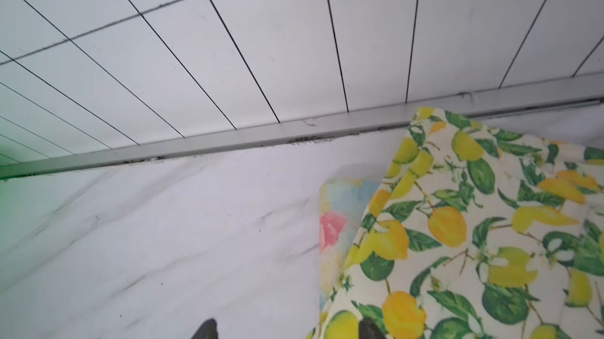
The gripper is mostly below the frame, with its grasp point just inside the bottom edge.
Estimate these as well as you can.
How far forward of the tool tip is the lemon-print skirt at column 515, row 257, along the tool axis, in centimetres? 5.3 cm
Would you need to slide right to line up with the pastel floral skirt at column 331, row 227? yep
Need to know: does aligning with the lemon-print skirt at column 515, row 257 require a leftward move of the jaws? nope
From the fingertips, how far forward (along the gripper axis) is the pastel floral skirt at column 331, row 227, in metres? 0.111 m
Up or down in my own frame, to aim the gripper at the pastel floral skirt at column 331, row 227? down
